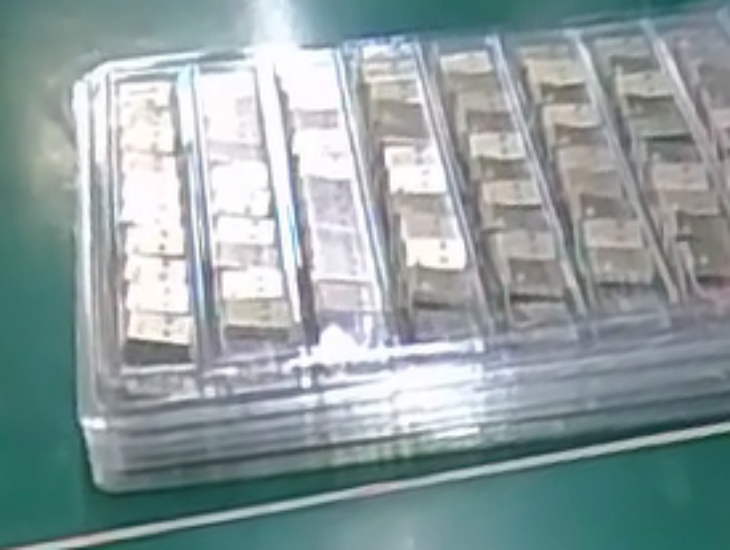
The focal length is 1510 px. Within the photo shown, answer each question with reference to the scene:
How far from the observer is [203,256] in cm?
47.5

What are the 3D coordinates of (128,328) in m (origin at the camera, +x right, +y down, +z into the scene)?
(-0.069, 0.016, 0.455)

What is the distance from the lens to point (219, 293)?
46.3 cm

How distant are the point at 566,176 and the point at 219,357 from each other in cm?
13.1

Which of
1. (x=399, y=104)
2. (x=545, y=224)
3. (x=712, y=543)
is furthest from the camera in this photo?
(x=399, y=104)

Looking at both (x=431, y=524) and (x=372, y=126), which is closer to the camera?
(x=431, y=524)

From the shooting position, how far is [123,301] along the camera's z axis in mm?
461

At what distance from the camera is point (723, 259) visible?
0.460 meters

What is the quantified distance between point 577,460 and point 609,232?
0.244 feet

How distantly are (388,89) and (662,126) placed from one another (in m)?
0.095

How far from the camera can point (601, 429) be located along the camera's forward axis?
45.2 cm

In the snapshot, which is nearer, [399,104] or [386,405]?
[386,405]

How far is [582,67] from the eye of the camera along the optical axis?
20.97 inches

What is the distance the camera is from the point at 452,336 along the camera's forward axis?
445mm

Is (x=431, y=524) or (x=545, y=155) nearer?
(x=431, y=524)

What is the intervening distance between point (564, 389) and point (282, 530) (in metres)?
0.092

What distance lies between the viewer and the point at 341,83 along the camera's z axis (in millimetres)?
532

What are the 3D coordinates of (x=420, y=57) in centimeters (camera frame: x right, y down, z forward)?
(2.0, -7.6, 53.7)

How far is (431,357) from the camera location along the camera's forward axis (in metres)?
0.440

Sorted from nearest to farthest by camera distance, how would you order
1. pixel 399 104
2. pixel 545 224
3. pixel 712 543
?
pixel 712 543 < pixel 545 224 < pixel 399 104

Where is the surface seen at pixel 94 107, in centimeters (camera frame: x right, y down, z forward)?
(-8.7, -5.4, 50.8)

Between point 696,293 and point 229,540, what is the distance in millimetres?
157

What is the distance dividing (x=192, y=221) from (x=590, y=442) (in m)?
0.142
